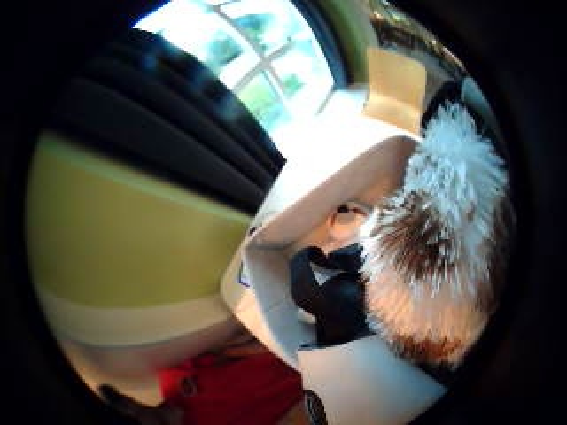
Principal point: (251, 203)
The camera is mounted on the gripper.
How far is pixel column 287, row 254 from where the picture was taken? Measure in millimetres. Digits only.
344
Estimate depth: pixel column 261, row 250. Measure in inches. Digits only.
11.8
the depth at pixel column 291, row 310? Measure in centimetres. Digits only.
22.6
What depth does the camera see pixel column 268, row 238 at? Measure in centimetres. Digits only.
27.7
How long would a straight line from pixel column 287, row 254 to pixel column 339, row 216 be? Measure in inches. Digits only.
6.4
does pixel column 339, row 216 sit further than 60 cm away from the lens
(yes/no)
No
